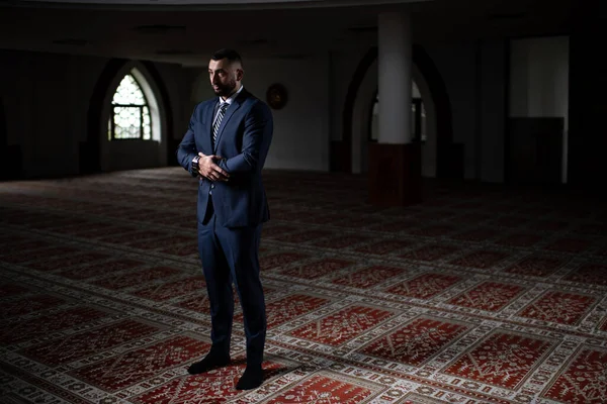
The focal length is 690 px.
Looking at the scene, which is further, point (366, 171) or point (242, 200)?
point (366, 171)

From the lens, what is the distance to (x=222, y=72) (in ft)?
9.37

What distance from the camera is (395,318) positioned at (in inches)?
163

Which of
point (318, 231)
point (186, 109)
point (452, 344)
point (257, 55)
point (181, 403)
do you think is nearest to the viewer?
point (181, 403)

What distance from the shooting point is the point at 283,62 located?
1600 cm

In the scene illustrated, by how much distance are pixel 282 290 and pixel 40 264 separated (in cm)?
223

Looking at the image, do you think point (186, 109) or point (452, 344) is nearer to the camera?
point (452, 344)

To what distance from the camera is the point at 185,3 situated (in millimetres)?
8633

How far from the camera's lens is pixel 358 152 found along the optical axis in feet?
49.6

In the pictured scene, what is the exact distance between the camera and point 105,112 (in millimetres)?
15477

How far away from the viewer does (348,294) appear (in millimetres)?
4727

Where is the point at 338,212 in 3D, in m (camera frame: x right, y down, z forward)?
(0.44, 0.13, 8.79)

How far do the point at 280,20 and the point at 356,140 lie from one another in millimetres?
5558

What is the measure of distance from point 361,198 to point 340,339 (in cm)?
663

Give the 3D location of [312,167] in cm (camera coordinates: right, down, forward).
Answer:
(20, -80, 1583)

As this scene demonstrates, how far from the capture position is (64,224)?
791 cm

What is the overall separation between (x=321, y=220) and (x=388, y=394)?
520 cm

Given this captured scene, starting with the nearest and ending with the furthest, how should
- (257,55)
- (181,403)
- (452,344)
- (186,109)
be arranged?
(181,403) → (452,344) → (257,55) → (186,109)

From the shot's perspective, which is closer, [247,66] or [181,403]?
[181,403]

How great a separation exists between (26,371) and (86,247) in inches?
131

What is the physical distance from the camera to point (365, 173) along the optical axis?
1486 cm

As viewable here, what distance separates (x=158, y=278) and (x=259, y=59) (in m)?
11.4

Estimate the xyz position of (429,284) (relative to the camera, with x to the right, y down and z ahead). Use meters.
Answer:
(0.91, 0.60, 5.00)
